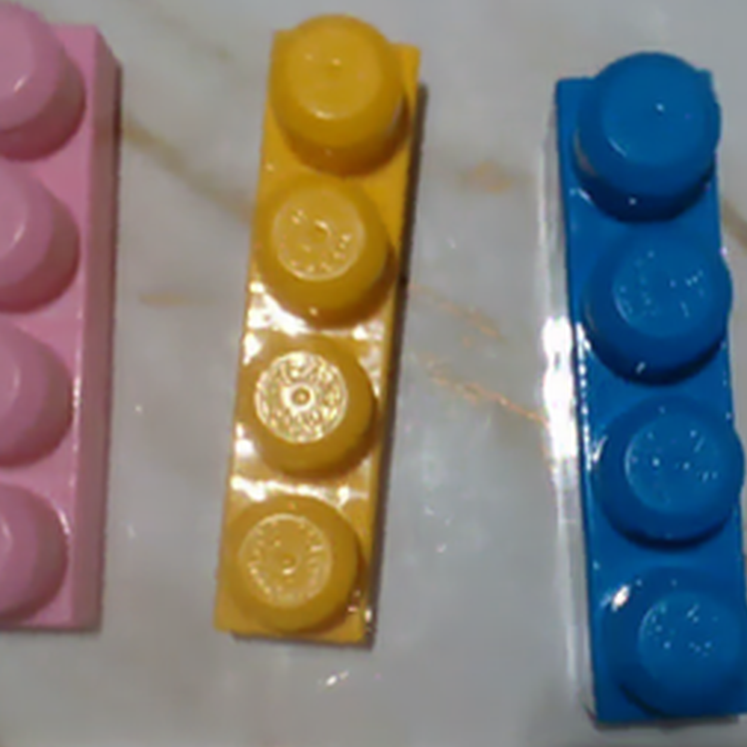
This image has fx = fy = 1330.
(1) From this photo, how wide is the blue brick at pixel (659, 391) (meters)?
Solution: about 0.030 m
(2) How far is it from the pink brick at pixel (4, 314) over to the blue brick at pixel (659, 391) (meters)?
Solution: about 0.135 m
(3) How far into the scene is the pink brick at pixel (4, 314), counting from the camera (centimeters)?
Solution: about 27.6 cm
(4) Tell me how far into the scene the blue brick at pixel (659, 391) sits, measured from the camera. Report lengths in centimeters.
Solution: about 25.7 cm
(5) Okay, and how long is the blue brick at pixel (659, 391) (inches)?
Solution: about 4.8 in
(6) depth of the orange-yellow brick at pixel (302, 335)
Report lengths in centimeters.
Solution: about 27.4 cm
